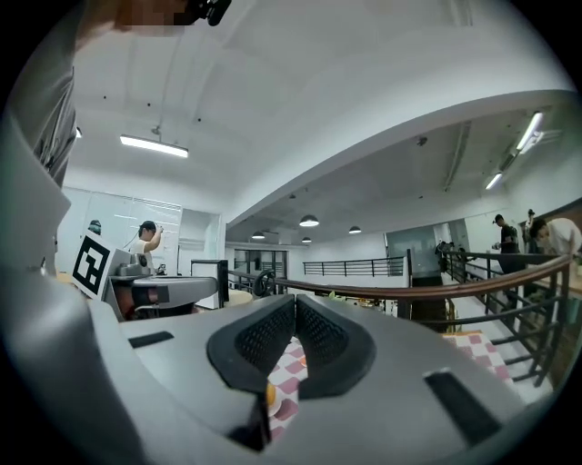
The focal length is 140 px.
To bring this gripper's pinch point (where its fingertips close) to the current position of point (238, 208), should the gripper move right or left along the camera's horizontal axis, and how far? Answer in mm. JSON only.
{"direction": "left", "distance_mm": 1207}

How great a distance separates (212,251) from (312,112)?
3.479 m

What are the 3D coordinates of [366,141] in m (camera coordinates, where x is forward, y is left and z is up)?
(0.963, -0.611, 0.747)

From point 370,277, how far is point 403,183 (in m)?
4.299

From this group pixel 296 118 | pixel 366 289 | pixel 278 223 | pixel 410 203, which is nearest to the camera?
pixel 366 289

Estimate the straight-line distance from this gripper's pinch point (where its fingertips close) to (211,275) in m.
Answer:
1.251

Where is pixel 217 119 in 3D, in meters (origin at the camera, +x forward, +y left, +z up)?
(1.988, 1.465, 2.100)

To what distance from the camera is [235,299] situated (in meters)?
1.440

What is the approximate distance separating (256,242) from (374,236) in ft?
18.262

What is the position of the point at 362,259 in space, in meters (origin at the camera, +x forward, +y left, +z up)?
(6.176, -3.288, -1.460)

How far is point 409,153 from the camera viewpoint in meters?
2.574

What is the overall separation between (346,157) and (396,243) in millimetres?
5927

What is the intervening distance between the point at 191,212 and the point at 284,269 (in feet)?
20.239

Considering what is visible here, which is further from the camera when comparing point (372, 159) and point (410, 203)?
point (410, 203)

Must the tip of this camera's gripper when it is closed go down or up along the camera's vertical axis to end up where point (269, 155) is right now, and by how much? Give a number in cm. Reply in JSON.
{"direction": "up", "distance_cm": 130.4}

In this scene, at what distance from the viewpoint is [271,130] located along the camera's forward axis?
2.206 metres

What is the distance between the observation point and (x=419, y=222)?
4.345 m

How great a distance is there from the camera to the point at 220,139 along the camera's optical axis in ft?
8.012

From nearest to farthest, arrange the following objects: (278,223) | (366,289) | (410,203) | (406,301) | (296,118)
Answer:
1. (406,301)
2. (366,289)
3. (296,118)
4. (410,203)
5. (278,223)

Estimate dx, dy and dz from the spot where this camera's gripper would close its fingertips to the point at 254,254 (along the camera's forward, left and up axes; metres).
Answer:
(6.746, 2.085, -1.266)

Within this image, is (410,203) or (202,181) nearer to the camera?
(202,181)

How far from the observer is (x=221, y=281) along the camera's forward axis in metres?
1.066

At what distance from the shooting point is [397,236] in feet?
17.309

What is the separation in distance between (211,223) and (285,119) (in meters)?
2.923

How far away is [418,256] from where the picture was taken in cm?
457.3

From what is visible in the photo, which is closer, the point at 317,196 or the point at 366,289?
the point at 366,289

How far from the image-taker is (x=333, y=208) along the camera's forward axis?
19.110ft
